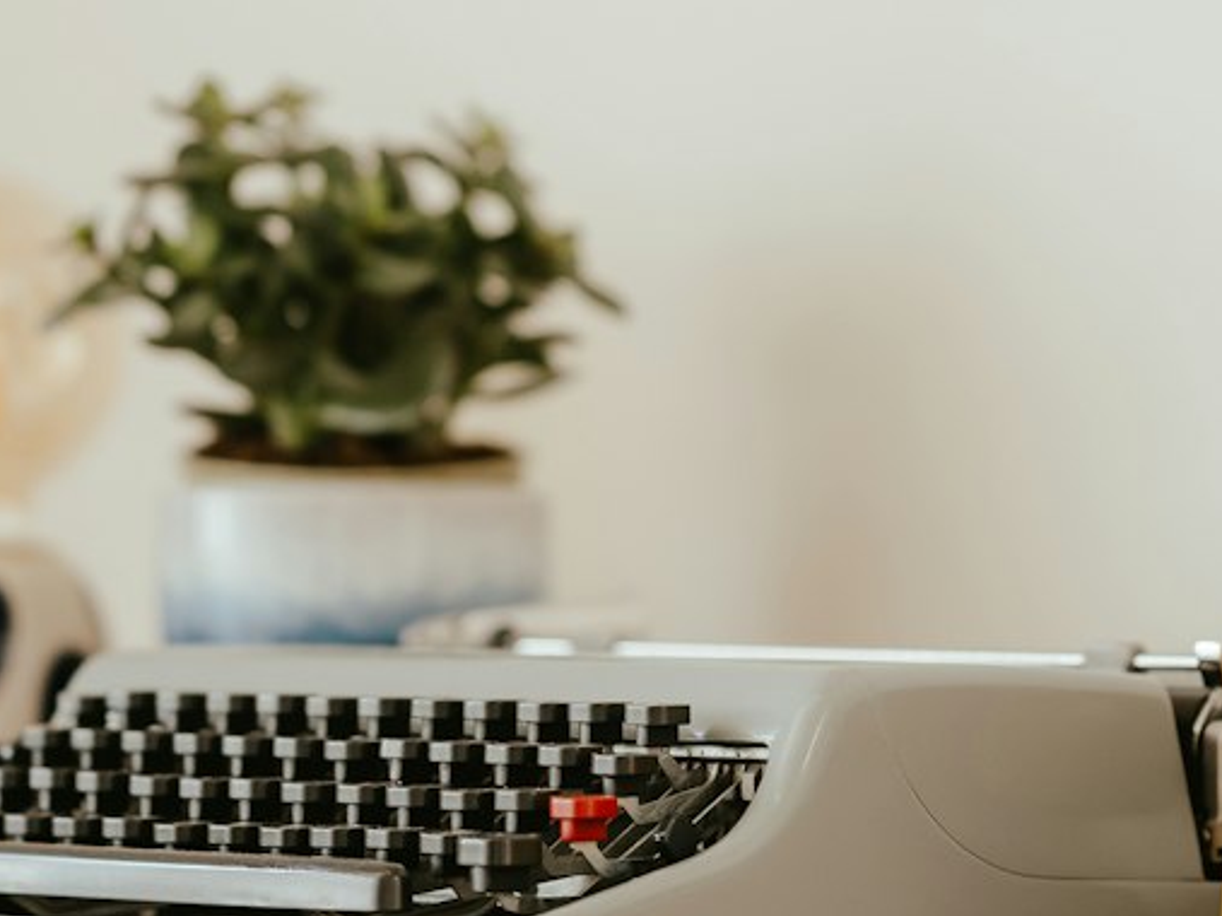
> Tell me the distance from the viewpoint to the vintage typewriter.
~1.41 m
> Tell me the distance from the viewpoint to the typewriter keyboard.
~1.45 m
> Tell me the distance from the viewpoint to the potted plant near (341, 367).
~1.75 m
> Tell me the distance from the viewpoint to the blue and white pot.
~1.72 m
> Tell me the distance from the viewpoint to the surface at (890, 823).
~1.42 m
> Tell me the distance from the viewpoint to the surface at (283, 461).
~1.75 m
> is the surface at (1013, 186) closer than 0.73 m to the camera
No
> Could you estimate how far the surface at (162, 890) is from the camera?
~1.42 m
